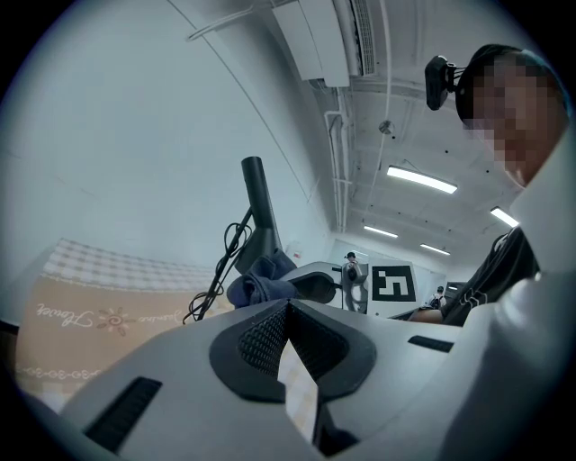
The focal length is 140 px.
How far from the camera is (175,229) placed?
73.8 centimetres

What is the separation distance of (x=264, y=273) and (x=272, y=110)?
5.324 ft

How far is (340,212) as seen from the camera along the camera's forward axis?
3.88m

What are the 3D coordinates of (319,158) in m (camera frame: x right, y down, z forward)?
(0.660, -1.492, 2.541)

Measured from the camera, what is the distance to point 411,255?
4.30m

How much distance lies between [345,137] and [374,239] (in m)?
4.77

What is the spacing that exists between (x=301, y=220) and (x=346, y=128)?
66.46 inches

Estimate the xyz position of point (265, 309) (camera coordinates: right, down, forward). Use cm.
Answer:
(-1.5, 5.5, 8.8)

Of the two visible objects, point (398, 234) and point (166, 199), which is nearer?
point (166, 199)

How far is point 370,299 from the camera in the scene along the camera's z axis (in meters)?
0.14

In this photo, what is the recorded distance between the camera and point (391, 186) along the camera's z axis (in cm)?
314.2

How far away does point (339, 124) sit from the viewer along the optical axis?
1510mm

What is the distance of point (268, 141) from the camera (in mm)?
1258

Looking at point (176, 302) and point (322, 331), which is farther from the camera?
point (176, 302)

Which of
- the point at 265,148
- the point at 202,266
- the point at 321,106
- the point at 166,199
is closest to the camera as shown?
the point at 166,199

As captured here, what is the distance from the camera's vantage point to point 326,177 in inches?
124.76

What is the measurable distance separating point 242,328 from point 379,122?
305.5 centimetres
